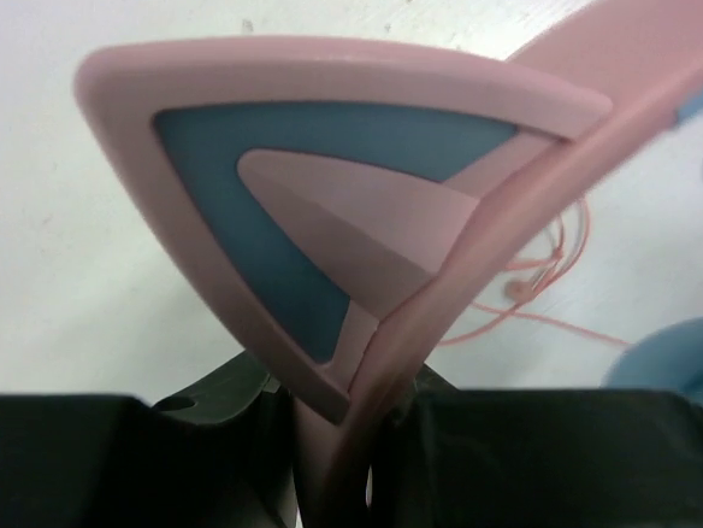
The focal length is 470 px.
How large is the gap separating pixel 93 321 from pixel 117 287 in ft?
0.10

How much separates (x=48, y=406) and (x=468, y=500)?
30mm

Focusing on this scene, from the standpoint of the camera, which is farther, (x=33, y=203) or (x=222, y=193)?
(x=33, y=203)

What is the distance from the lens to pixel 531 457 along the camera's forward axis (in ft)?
0.10

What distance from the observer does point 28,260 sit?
0.32 meters

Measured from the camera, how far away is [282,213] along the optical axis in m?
0.06

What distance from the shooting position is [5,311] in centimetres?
32.4

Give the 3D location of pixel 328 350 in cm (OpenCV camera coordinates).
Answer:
(-0.4, 1.4, 7.5)

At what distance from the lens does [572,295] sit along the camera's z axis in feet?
1.12

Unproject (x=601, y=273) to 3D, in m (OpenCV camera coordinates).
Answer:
(0.181, 0.006, 0.339)

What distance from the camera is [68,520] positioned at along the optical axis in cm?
2.9

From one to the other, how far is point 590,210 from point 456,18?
16.2 cm

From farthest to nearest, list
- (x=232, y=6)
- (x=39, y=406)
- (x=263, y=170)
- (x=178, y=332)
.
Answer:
(x=178, y=332) → (x=232, y=6) → (x=263, y=170) → (x=39, y=406)

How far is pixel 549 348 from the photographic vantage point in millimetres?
346

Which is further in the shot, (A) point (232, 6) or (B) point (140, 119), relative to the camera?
(A) point (232, 6)

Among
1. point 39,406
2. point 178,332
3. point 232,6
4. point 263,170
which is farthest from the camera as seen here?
point 178,332

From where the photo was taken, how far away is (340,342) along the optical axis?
7.5 centimetres

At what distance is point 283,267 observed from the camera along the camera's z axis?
6.7 centimetres

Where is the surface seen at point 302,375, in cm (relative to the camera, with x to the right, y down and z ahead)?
(-0.8, 1.8, 7.4)

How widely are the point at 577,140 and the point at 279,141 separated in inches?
1.51

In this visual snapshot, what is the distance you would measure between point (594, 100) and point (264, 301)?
0.05m

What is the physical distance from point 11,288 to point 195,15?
0.23 metres

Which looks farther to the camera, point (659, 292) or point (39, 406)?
point (659, 292)
